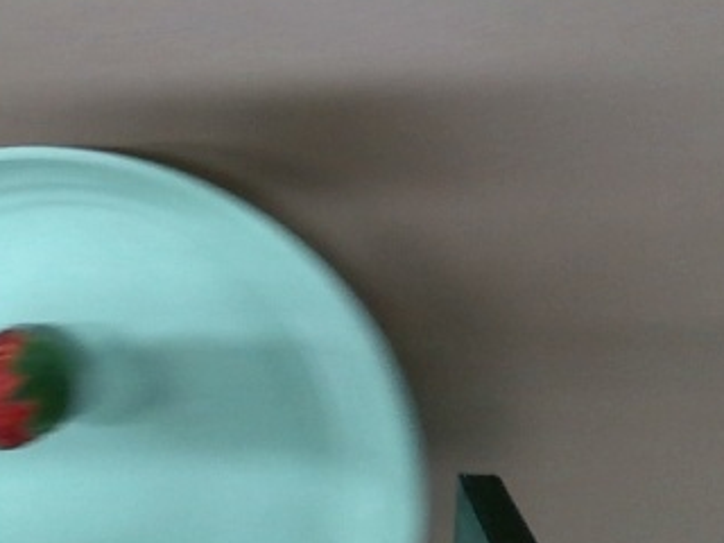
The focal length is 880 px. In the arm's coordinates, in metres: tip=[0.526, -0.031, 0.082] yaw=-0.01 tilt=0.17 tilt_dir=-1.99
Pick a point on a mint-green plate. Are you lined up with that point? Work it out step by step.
Mint-green plate: pixel (213, 530)
Going straight down, the gripper lands at: (237, 308)
Gap right in the picture ≈ -0.008 m
Gap up in the picture ≈ -0.070 m
Picture right, in the arm's axes = (cos(yaw), sin(yaw)) = (cos(-0.01), sin(-0.01)) = (1.000, -0.010)
Picture up, in the arm's axes = (-sin(yaw), cos(yaw)) = (0.010, 1.000)
Move = gap right × picture right + gap up × picture up = -0.008 × (1.000, -0.010) + (-0.070) × (0.010, 1.000) = (-0.009, -0.070) m
New position = tip + move = (0.526, -0.031) + (-0.009, -0.070) = (0.517, -0.101) m
Length of the move = √((-0.009)² + (-0.070)²) = 0.071 m
Lined up (within 0.02 m)? 0.071 ≥ 0.02, so no
